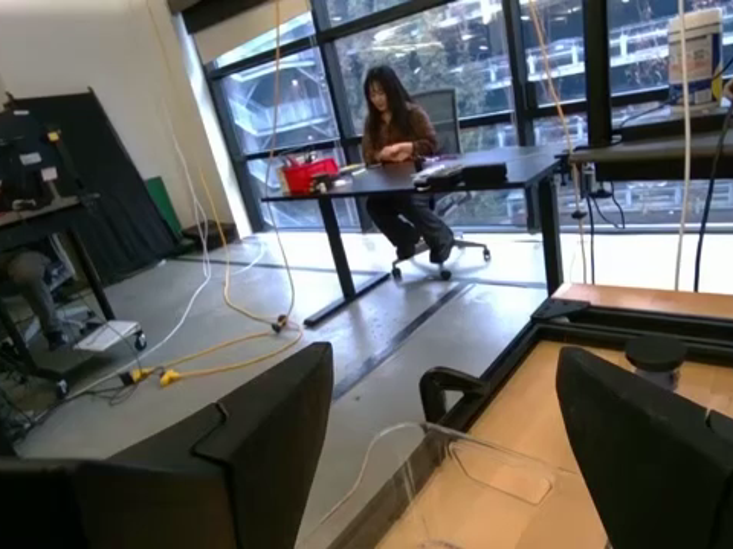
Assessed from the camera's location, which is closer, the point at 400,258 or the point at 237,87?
the point at 400,258

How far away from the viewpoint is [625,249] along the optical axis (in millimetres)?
2768

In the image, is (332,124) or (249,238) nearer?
(332,124)

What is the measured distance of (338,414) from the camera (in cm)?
207.9

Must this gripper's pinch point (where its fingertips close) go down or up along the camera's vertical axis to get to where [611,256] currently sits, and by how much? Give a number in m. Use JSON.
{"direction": "up", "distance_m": 0.119}

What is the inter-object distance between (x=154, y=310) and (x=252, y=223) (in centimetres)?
154.9

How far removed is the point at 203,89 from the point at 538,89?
3093mm

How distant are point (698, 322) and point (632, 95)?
9.079 ft

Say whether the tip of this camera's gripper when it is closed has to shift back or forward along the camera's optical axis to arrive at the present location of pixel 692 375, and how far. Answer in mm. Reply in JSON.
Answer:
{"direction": "forward", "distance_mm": 381}

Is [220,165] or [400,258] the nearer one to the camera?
[400,258]

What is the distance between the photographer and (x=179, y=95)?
4.668 metres

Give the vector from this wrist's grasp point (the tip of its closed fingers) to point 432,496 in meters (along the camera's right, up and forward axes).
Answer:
(0.042, -0.176, 0.321)

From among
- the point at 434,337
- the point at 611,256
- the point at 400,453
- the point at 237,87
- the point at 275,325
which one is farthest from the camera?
the point at 237,87

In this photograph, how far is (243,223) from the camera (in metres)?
5.018

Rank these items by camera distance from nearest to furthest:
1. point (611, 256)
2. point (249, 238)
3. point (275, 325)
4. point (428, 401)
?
point (428, 401), point (611, 256), point (275, 325), point (249, 238)

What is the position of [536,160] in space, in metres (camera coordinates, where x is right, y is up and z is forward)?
(0.705, 0.470, 2.005)

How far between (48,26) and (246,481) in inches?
207.42

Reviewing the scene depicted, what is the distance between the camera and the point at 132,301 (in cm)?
410.9

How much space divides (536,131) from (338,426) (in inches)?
90.96

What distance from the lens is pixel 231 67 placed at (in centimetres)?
447.7

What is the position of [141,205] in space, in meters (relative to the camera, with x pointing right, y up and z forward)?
(-2.117, 0.655, 4.791)

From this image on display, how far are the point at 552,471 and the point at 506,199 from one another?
10.248 feet

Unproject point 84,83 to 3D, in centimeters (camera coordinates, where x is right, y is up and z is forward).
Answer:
(-242.9, 165.7, 441.1)

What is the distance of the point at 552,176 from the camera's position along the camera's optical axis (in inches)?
77.01

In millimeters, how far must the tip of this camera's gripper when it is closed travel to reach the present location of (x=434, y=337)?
2416

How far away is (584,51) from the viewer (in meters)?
0.947

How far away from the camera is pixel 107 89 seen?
14.828ft
